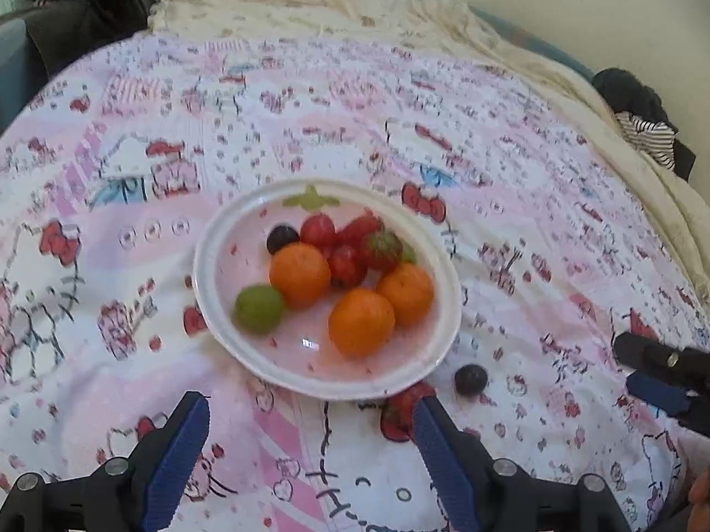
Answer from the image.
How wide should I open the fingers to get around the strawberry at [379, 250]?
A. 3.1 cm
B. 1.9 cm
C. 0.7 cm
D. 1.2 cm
A
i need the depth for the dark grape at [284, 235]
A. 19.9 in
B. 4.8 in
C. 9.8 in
C
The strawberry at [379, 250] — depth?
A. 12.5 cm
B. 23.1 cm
B
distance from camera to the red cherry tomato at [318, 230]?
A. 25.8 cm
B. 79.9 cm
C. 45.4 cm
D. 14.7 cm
A
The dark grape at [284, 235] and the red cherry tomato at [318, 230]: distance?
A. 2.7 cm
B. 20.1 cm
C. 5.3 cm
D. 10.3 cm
A
